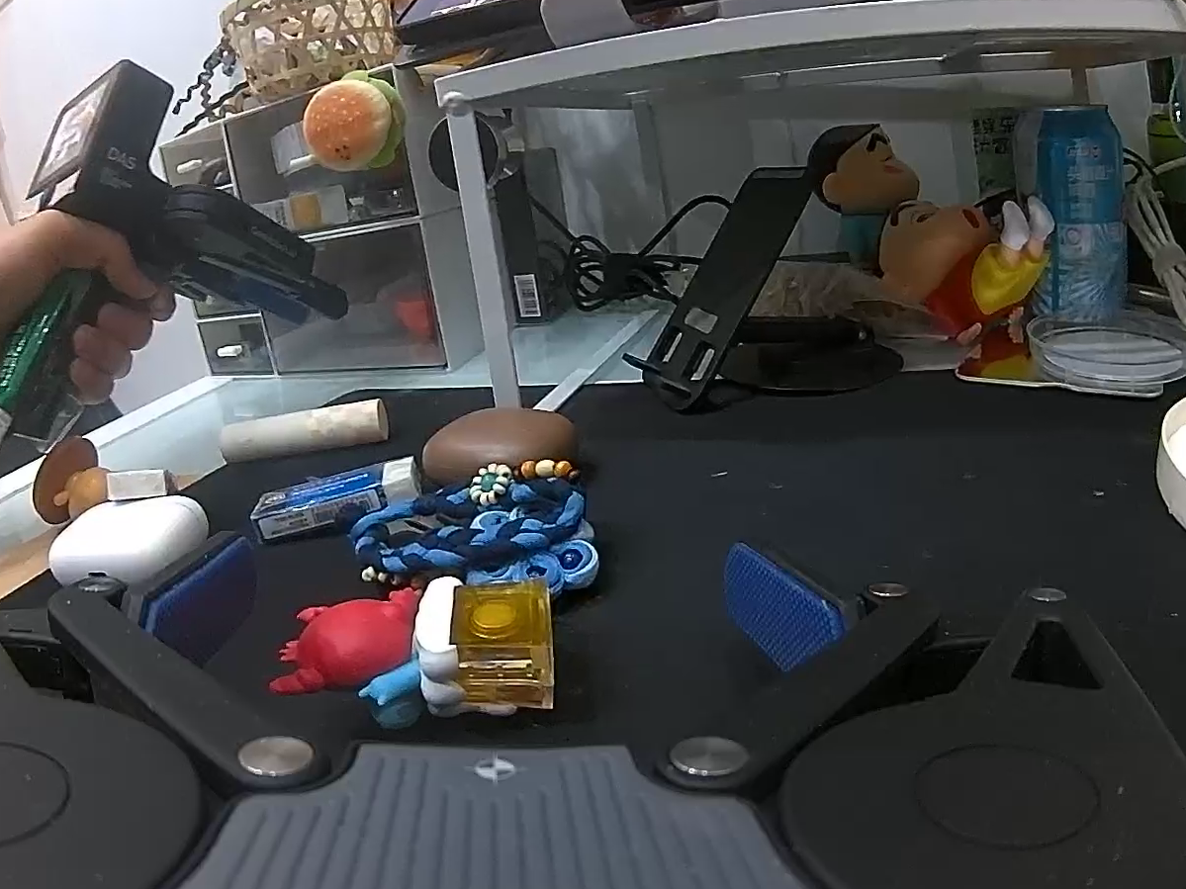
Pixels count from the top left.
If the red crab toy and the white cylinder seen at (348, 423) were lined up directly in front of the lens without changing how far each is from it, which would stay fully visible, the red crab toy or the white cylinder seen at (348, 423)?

The red crab toy.

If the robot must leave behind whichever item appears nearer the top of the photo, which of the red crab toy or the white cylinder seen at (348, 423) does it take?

The red crab toy.

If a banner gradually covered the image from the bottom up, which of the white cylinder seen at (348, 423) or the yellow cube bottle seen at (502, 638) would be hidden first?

The yellow cube bottle.

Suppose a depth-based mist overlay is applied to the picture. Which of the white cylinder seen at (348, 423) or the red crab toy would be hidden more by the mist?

The white cylinder.

